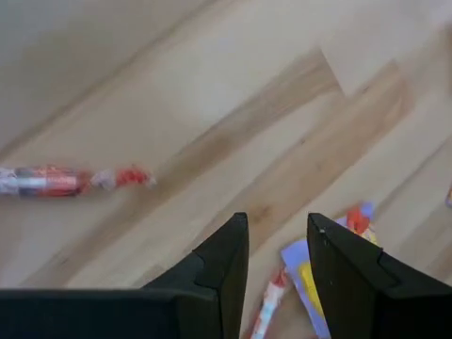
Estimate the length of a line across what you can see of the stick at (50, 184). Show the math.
Real span ≈ 1.6 cm
Edges: (50, 166), (51, 196)
Span in the image = √((51 - 50)² + (196 - 166)²) = 30 px
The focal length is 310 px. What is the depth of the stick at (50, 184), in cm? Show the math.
Depth = focal length × real span / span in the image = 310 × 1.6 / 30 = 16.5 cm
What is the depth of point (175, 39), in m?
0.167
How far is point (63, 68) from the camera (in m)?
0.153
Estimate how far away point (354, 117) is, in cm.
21.8
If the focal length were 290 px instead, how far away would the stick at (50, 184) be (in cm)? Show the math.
Depth = focal length × real span / span in the image = 290 × 1.6 / 30 = 15.5 cm
